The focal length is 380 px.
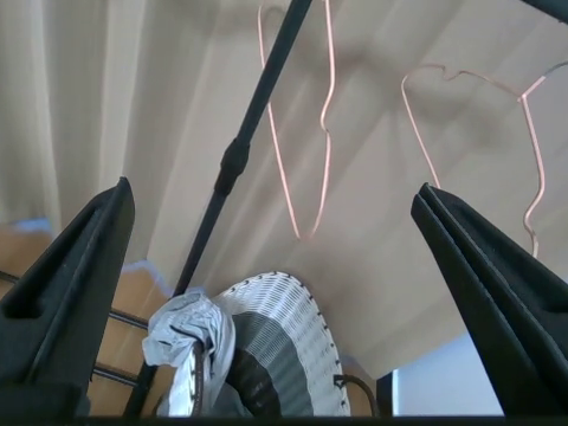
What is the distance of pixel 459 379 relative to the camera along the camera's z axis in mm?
985

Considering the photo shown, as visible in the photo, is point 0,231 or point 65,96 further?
point 0,231

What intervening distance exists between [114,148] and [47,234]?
0.40m

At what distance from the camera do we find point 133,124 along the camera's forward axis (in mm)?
836

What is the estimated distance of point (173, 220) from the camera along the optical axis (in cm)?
101.9

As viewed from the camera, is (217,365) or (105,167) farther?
(105,167)

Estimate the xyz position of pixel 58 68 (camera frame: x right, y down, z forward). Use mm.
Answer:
(-429, -277, 694)

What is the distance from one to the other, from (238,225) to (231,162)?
443mm

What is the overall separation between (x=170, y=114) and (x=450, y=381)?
93.1 centimetres

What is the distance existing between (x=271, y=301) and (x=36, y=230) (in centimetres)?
72.5

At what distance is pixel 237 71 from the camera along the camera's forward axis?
2.333 ft

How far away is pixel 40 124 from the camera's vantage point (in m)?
0.85

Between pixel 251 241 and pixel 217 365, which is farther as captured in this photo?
pixel 251 241

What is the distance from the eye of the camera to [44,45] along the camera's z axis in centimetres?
66.4

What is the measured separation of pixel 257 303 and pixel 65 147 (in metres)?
0.58

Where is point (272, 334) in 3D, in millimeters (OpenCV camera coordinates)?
(-29, 289, 924)

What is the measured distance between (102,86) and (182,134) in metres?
0.19

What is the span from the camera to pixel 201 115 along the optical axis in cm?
79.5

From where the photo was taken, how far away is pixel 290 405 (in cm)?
85.4

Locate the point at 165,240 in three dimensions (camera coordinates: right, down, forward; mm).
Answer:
(-340, 79, 1078)

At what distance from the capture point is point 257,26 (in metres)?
0.65
